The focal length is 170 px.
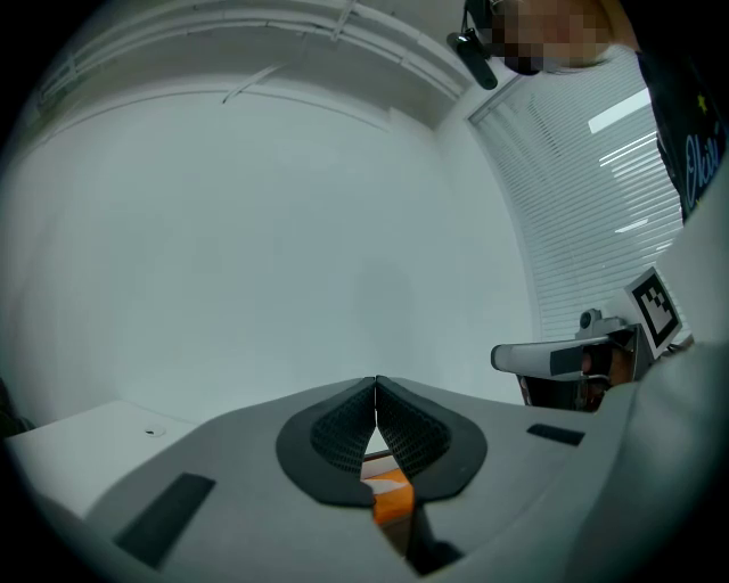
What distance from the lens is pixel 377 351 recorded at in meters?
0.49

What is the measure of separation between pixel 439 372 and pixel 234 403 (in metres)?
0.66

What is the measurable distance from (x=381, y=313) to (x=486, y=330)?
0.51 metres

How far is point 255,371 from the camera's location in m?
0.34

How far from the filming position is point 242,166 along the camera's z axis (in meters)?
0.36

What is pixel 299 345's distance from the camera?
1.303 ft

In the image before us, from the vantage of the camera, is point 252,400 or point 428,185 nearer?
point 252,400

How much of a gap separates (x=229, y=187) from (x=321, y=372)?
1.826 feet

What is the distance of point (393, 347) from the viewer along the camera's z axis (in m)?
0.52

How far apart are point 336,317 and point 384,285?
177 mm

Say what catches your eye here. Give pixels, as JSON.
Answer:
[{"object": "packet", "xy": [393, 499]}]

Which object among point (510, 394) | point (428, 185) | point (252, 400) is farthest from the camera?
point (428, 185)

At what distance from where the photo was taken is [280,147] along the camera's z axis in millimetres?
417

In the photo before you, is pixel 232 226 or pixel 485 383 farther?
pixel 485 383

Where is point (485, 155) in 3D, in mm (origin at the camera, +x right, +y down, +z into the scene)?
(597, -680, 623)

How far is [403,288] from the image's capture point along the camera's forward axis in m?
0.56

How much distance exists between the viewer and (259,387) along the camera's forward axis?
1.120ft

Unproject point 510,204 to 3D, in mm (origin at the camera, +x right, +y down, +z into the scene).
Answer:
(618, -372, 563)
